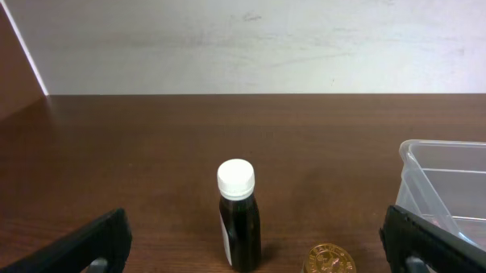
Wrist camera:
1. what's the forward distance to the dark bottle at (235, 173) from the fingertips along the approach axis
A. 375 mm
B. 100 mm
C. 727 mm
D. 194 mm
B.
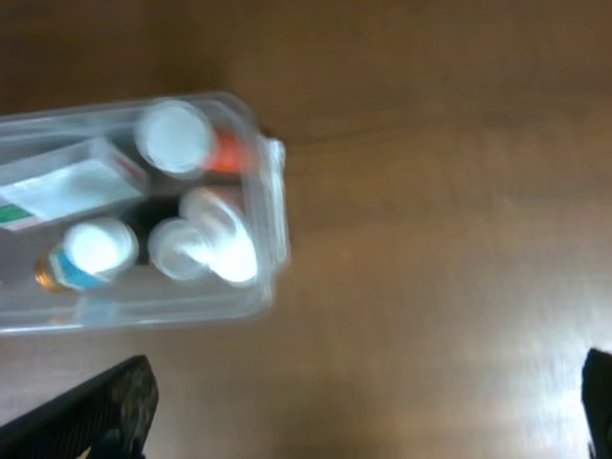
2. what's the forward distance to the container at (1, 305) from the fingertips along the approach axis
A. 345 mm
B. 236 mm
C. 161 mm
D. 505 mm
B.
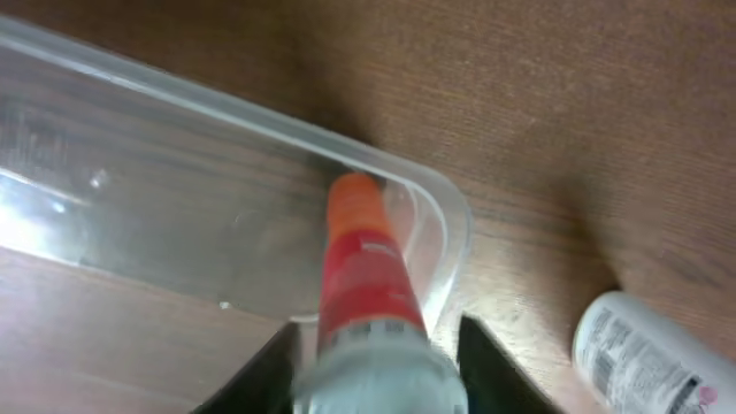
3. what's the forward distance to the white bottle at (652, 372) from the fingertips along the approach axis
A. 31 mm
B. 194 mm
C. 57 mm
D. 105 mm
C.
